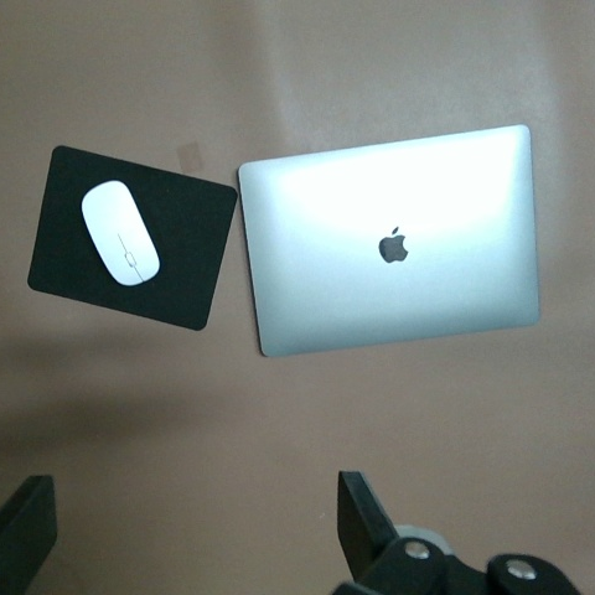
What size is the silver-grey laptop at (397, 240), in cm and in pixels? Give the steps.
True size ≈ 30.0 cm
Endpoints: (249, 259), (534, 223)
Size in the image = √((534 - 249)² + (259 - 223)²) = 287 px
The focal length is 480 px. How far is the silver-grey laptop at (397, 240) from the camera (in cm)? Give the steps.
Depth = focal length × true size / size in the image = 480 × 30.0 / 287 = 50.2 cm
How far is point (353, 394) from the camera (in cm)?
53.7
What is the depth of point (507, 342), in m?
0.521
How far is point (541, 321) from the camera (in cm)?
51.7
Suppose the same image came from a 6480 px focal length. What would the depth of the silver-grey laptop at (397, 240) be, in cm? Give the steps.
Depth = focal length × true size / size in the image = 6480 × 30.0 / 287 = 677.4 cm
